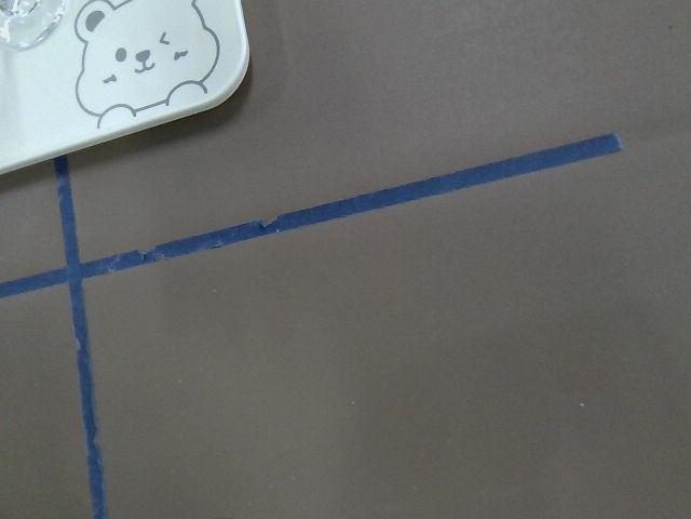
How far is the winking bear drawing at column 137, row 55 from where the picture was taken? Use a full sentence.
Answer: In this image, the depth of the winking bear drawing at column 137, row 55 is roughly 0.319 m.
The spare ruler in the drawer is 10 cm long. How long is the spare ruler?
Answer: 10 cm
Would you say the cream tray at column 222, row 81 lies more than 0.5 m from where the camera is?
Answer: No
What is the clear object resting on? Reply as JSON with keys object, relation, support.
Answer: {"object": "clear object", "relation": "on", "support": "white tray"}
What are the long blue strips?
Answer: They are strips of blue tape stuck to the surface.
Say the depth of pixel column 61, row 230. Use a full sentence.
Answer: Pixel column 61, row 230 has a depth from the camera of 0.321 m.
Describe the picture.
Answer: A white tray with a bear drawing and a clear object on it sits at the top left of a brown surface marked with crossing strips of blue tape.
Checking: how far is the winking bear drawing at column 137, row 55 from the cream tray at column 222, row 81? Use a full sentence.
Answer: Going straight from the winking bear drawing at column 137, row 55 to the cream tray at column 222, row 81 covers 0.066 m.
